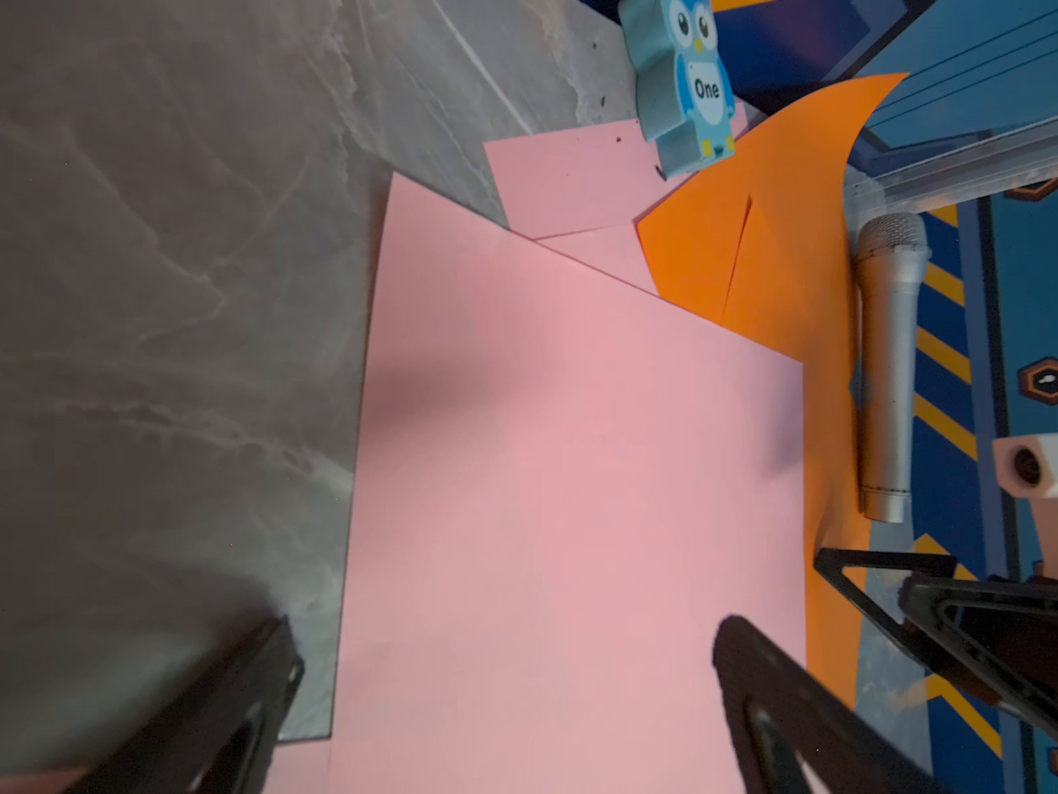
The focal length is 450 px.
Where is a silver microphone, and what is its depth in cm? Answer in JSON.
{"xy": [885, 364], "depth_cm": 36.8}
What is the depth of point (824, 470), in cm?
32.1
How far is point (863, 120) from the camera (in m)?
0.324
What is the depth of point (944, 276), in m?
0.511
